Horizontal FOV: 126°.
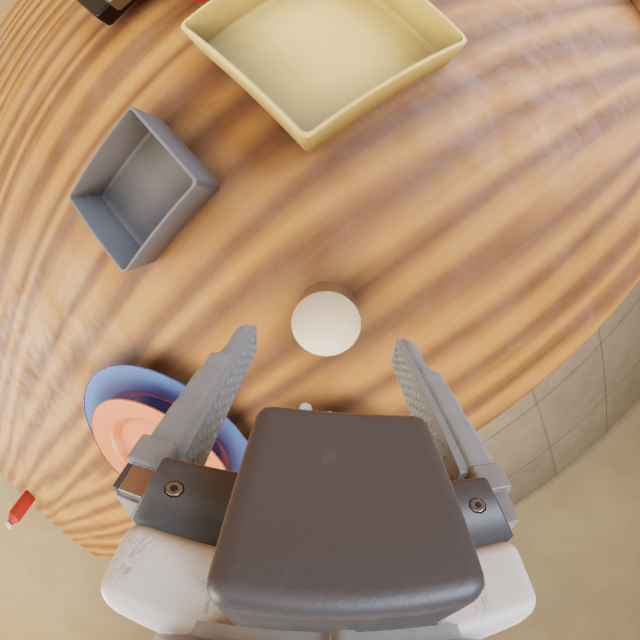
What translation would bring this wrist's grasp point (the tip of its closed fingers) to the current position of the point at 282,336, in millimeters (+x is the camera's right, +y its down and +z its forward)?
(-38, 0, 98)

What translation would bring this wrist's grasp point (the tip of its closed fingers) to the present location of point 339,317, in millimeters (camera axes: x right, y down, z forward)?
(11, -17, 53)

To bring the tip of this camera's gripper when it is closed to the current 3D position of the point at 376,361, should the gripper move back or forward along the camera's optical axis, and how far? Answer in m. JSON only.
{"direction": "forward", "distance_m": 0.104}

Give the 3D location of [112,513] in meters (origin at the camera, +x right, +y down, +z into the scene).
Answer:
(-0.484, 0.451, 0.445)

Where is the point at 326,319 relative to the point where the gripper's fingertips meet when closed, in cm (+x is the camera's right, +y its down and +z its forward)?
(0.2, -1.5, 5.4)

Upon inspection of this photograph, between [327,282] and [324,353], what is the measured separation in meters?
0.059

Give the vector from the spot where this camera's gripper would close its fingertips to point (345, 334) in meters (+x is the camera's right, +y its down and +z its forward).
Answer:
(0.017, -0.004, 0.058)

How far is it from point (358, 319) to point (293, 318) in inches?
1.97

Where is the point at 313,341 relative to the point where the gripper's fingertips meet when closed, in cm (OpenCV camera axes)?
(-0.9, 0.2, 6.1)

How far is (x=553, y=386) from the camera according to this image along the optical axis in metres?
1.310

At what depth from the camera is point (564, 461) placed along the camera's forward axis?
158.4 cm

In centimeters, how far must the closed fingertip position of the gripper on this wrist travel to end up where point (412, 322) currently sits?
12.1

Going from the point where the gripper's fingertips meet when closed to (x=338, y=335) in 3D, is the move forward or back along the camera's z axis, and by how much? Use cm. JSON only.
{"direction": "forward", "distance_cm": 5.9}

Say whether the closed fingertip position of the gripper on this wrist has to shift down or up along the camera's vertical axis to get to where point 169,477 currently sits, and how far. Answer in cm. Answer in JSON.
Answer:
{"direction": "down", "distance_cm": 2.0}

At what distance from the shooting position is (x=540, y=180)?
0.201 m

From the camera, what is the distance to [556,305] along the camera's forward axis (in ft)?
0.803

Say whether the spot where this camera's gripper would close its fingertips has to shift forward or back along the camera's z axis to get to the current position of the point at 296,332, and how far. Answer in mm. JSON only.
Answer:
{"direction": "forward", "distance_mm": 59}

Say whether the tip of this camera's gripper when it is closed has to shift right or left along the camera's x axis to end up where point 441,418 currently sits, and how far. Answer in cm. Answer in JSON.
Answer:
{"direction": "right", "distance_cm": 4.2}

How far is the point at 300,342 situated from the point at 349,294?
0.055m

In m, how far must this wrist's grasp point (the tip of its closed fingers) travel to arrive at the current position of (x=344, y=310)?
0.058
